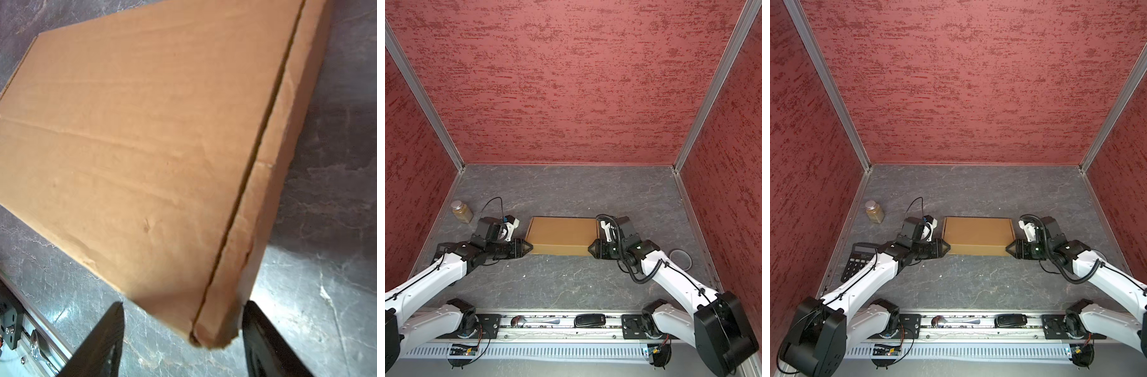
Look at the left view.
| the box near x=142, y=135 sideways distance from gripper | left 0.017m |
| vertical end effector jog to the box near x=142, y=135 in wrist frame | up 0.060m |
